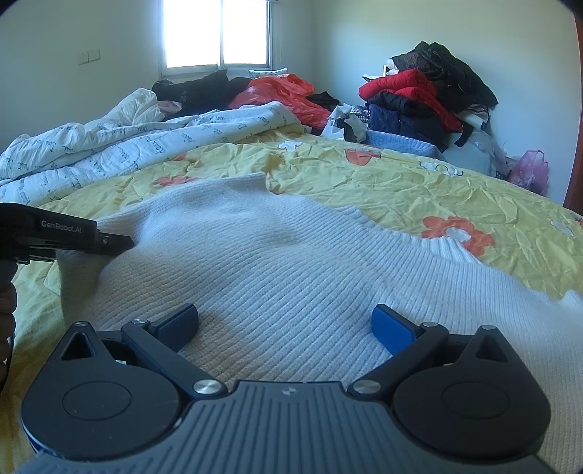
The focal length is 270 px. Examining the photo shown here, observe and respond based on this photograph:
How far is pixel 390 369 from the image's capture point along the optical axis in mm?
64

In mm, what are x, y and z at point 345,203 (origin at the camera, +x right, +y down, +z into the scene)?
(73, -52, 338)

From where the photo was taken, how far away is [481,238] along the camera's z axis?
26.2cm

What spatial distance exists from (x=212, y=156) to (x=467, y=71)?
1.939 m

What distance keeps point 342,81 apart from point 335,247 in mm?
2676

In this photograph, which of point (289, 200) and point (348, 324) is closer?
point (348, 324)

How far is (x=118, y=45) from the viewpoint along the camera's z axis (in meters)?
1.263

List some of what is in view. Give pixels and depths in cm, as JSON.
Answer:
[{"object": "quilt", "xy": [401, 182], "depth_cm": 40.7}, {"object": "sweater", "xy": [273, 263], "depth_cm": 18.6}]

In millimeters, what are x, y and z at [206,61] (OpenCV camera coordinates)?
(-682, -1523, 1805)

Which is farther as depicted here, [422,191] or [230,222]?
[422,191]

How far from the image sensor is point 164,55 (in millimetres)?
1543

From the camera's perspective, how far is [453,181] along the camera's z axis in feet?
1.338

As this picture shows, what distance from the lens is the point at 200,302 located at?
0.150 m

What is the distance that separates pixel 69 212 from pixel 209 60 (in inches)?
83.48

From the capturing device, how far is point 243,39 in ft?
6.222

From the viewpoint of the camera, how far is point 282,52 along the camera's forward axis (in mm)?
2172

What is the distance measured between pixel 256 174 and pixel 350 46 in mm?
2567

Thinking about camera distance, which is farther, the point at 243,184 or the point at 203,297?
the point at 243,184
